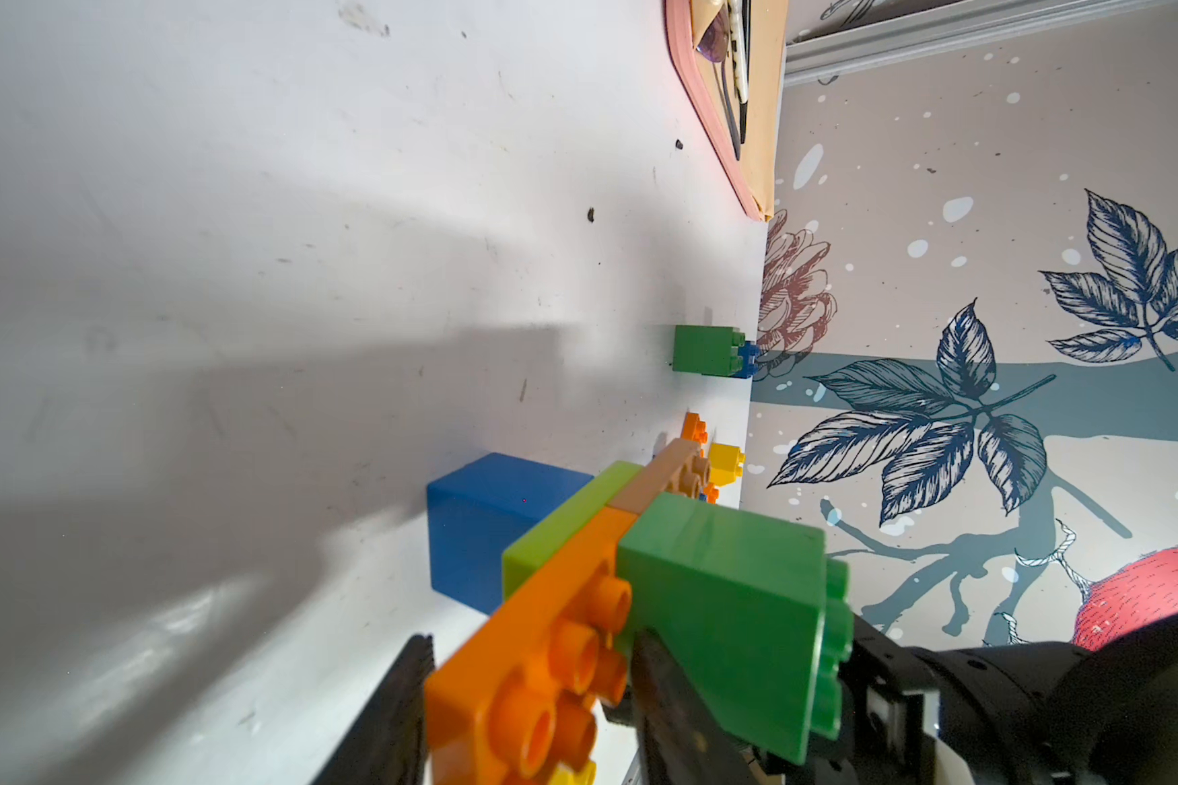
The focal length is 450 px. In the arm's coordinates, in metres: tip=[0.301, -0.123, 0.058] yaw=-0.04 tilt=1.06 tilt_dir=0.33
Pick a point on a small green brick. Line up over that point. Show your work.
Small green brick: pixel (731, 614)
Where the gripper would land: (530, 651)
Error right in the picture ≈ 0.014 m
Error up in the picture ≈ 0.013 m
Picture right, in the arm's axes = (cos(yaw), sin(yaw)) = (cos(-0.04), sin(-0.04)) = (0.999, -0.040)
Picture up, in the arm's axes = (-sin(yaw), cos(yaw)) = (0.040, 0.999)
Move = error right × picture right + error up × picture up = 0.014 × (0.999, -0.040) + 0.013 × (0.040, 0.999) = (0.015, 0.012) m
Goal = tip + move = (0.301, -0.123) + (0.015, 0.012) = (0.316, -0.111) m
Length of the move = √(0.015² + 0.012²) = 0.019 m
Lined up already (within 0.02 m)? 0.019 < 0.02, so yes
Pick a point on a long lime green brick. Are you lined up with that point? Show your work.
Long lime green brick: pixel (560, 534)
Where the gripper would land: (530, 651)
Error right in the picture ≈ 0.014 m
Error up in the picture ≈ 0.020 m
Picture right, in the arm's axes = (cos(yaw), sin(yaw)) = (cos(-0.04), sin(-0.04)) = (0.999, -0.040)
Picture up, in the arm's axes = (-sin(yaw), cos(yaw)) = (0.040, 0.999)
Move = error right × picture right + error up × picture up = 0.014 × (0.999, -0.040) + 0.020 × (0.040, 0.999) = (0.015, 0.019) m
Goal = tip + move = (0.301, -0.123) + (0.015, 0.019) = (0.316, -0.104) m
Length of the move = √(0.015² + 0.019²) = 0.024 m
Lined up (within 0.02 m)? 0.024 ≥ 0.02, so no
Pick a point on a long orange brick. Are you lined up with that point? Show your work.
Long orange brick: pixel (515, 705)
Where the gripper would land: (530, 651)
Error right in the picture ≈ -0.026 m
Error up in the picture ≈ 0.014 m, ignoring height (the point only appears below the landing spot because of the viewpoint)
Picture right, in the arm's axes = (cos(yaw), sin(yaw)) = (cos(-0.04), sin(-0.04)) = (0.999, -0.040)
Picture up, in the arm's axes = (-sin(yaw), cos(yaw)) = (0.040, 0.999)
Move = error right × picture right + error up × picture up = -0.026 × (0.999, -0.040) + 0.014 × (0.040, 0.999) = (-0.025, 0.015) m
Goal = tip + move = (0.301, -0.123) + (-0.025, 0.015) = (0.276, -0.108) m
Length of the move = √((-0.025)² + 0.015²) = 0.029 m
Lined up (within 0.02 m)? 0.029 ≥ 0.02, so no
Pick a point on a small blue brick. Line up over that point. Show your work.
Small blue brick: pixel (487, 523)
Where the gripper would land: (530, 651)
Error right in the picture ≈ 0.019 m, ignoring height (the point only appears left of the landing spot because of the viewpoint)
Error up in the picture ≈ 0.014 m
Picture right, in the arm's axes = (cos(yaw), sin(yaw)) = (cos(-0.04), sin(-0.04)) = (0.999, -0.040)
Picture up, in the arm's axes = (-sin(yaw), cos(yaw)) = (0.040, 0.999)
Move = error right × picture right + error up × picture up = 0.019 × (0.999, -0.040) + 0.014 × (0.040, 0.999) = (0.020, 0.013) m
Goal = tip + move = (0.301, -0.123) + (0.020, 0.013) = (0.321, -0.110) m
Length of the move = √(0.020² + 0.013²) = 0.024 m
Lined up already (within 0.02 m)? 0.024 ≥ 0.02, so no
